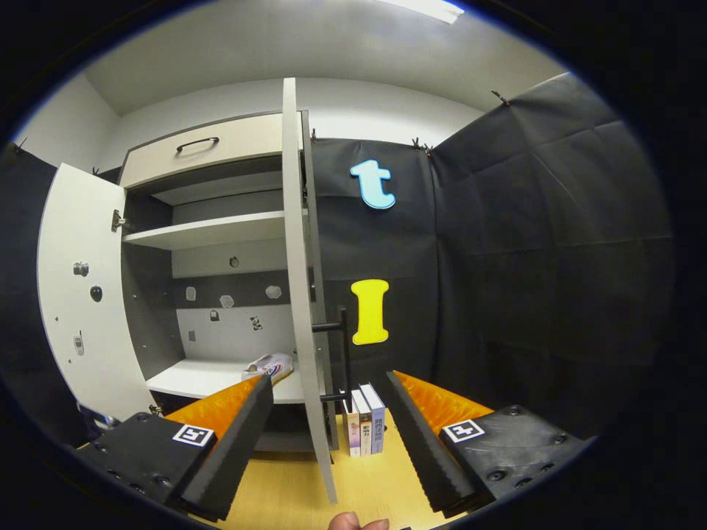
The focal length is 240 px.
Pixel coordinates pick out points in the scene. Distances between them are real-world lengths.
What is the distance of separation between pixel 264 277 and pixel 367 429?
0.610m

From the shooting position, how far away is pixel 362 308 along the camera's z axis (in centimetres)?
101.3

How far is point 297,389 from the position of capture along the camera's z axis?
0.471 metres

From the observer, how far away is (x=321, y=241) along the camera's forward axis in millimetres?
996

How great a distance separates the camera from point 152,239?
44.2 centimetres

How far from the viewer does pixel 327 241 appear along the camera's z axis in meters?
1.003

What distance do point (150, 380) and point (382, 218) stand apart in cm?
113.5

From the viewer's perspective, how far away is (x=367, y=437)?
502 millimetres

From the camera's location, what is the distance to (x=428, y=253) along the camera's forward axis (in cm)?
110.5

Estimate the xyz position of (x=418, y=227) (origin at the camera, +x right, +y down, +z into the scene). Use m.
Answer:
(0.321, -0.209, 1.111)

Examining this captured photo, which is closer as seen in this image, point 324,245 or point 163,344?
point 163,344

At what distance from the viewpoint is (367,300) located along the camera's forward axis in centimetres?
102.0

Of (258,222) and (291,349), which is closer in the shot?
(258,222)

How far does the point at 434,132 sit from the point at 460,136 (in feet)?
1.542

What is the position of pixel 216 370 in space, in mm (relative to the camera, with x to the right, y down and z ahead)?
(-399, 361, 553)

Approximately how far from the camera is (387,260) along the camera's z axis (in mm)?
1056

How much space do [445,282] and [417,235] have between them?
28.3 cm

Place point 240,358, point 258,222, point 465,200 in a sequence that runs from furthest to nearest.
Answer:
point 465,200 → point 240,358 → point 258,222

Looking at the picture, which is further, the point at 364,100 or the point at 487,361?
the point at 364,100

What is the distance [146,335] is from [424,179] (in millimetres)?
1411

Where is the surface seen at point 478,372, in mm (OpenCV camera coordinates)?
(526, 483, 778)

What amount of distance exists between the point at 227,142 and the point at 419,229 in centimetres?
92.4

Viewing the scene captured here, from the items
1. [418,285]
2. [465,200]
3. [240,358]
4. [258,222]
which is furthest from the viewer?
[418,285]
